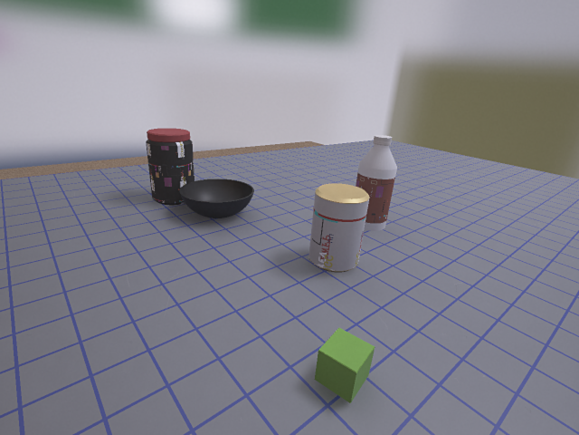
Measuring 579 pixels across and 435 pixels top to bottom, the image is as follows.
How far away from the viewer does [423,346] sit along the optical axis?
0.333 m

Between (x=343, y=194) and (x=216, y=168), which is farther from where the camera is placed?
(x=216, y=168)

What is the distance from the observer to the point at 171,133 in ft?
1.953

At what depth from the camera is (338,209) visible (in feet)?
1.351

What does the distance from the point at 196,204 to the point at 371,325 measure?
1.136 ft

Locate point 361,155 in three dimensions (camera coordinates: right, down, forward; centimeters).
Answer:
(26.9, -23.2, 119.9)

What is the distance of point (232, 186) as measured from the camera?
66.4cm

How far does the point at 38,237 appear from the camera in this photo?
48.9 centimetres

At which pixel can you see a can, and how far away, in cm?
(337,227), 42.1 cm

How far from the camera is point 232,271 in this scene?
43.8 centimetres

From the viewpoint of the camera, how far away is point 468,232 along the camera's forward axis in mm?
609

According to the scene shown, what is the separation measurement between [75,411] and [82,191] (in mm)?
548

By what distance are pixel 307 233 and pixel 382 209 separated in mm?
142

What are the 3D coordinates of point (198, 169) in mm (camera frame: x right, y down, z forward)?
(-251, -131, 884)

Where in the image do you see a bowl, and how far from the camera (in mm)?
(216, 194), 661 mm

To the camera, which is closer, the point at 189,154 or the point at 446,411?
the point at 446,411

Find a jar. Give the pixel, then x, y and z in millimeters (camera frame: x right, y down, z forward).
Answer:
(169,163), at (-225, -101, 602)

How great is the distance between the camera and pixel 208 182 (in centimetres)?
65.7

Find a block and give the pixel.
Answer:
(344, 363)

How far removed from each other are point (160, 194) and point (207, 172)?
0.828 ft

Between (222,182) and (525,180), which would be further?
(525,180)
